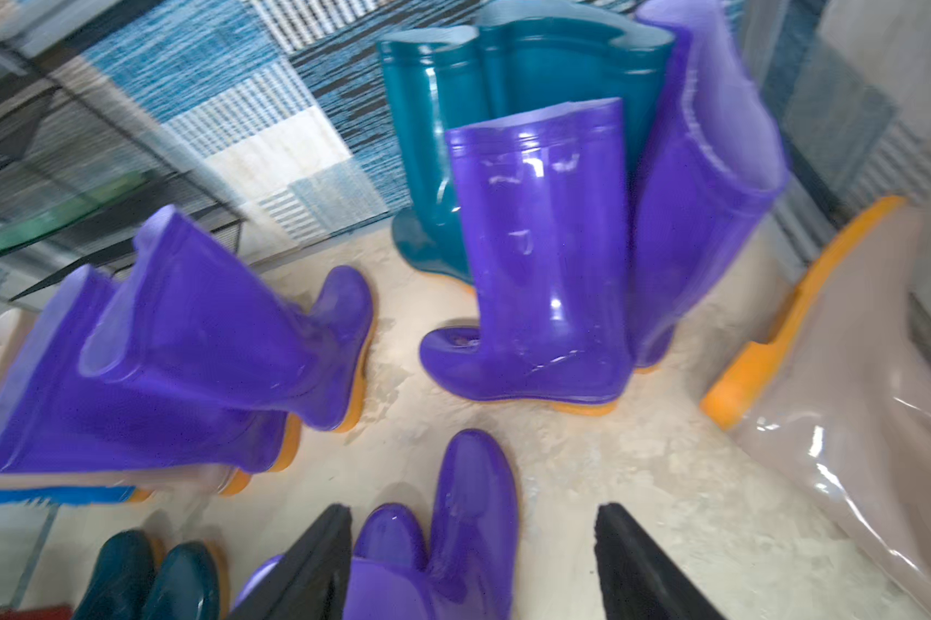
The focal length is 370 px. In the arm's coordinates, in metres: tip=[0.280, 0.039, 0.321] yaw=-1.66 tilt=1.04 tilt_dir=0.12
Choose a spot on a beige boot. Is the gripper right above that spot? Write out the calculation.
Beige boot: pixel (830, 402)
Going straight down, the gripper lands at: (586, 552)
Gap right in the picture ≈ 0.216 m
Gap up in the picture ≈ 0.102 m
Picture right, in the arm's axes = (cos(yaw), sin(yaw)) = (cos(-1.66), sin(-1.66)) = (-0.089, -0.996)
Picture up, in the arm's axes = (-sin(yaw), cos(yaw)) = (0.996, -0.089)
Move = gap right × picture right + gap up × picture up = 0.216 × (-0.089, -0.996) + 0.102 × (0.996, -0.089) = (0.082, -0.224) m
Target = tip + move = (0.280, 0.039) + (0.082, -0.224) = (0.362, -0.185) m
Length of the move = √(0.082² + (-0.224)²) = 0.239 m
Lined up (within 0.02 m)? 0.239 ≥ 0.02, so no
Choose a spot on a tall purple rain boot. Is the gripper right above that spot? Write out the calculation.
Tall purple rain boot: pixel (197, 333)
Going straight down, the gripper lands at: (586, 552)
Gap right in the picture ≈ -0.281 m
Gap up in the picture ≈ 0.144 m
Picture right, in the arm's axes = (cos(yaw), sin(yaw)) = (cos(-1.66), sin(-1.66)) = (-0.089, -0.996)
Picture up, in the arm's axes = (-sin(yaw), cos(yaw)) = (0.996, -0.089)
Move = gap right × picture right + gap up × picture up = -0.281 × (-0.089, -0.996) + 0.144 × (0.996, -0.089) = (0.168, 0.267) m
Target = tip + move = (0.280, 0.039) + (0.168, 0.267) = (0.448, 0.306) m
Length of the move = √(0.168² + 0.267²) = 0.315 m
Lined up (within 0.02 m)? 0.315 ≥ 0.02, so no
